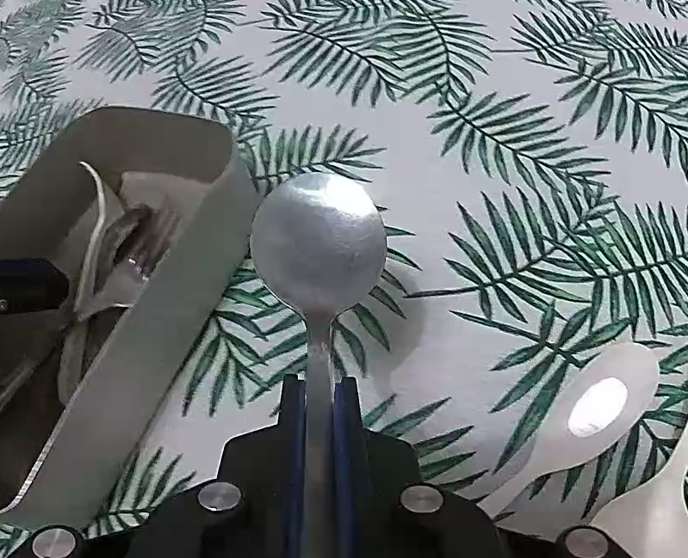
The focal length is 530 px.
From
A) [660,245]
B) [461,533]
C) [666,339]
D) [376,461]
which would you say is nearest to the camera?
[461,533]

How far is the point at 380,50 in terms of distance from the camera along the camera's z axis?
13.61 inches

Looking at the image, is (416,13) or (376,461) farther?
(416,13)

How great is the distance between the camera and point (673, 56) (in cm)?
32.3

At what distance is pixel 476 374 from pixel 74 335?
199 millimetres

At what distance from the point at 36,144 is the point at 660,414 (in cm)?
44.0

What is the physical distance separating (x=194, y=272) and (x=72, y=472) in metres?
0.101

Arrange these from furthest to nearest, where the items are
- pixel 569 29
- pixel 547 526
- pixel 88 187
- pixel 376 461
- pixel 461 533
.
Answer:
pixel 569 29 > pixel 88 187 > pixel 547 526 > pixel 376 461 > pixel 461 533

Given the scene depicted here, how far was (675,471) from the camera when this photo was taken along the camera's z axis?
6.83 inches

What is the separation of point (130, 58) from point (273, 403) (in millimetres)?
334

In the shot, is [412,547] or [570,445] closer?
[412,547]

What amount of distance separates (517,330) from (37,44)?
1.785 feet

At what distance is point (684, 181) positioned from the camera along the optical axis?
0.259 meters

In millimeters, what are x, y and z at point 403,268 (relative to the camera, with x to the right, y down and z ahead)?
(28, -5, 251)

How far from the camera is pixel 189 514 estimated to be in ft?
0.243

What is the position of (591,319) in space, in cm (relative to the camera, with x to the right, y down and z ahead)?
(11.3, 1.9, 22.4)

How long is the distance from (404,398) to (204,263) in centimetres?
10.5

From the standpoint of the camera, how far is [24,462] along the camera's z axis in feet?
0.703

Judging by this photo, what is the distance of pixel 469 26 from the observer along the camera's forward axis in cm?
35.9

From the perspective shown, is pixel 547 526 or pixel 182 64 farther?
pixel 182 64

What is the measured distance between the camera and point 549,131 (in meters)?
0.291

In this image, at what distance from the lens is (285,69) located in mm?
353

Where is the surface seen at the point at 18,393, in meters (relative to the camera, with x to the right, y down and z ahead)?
(-0.169, 0.061, 0.236)
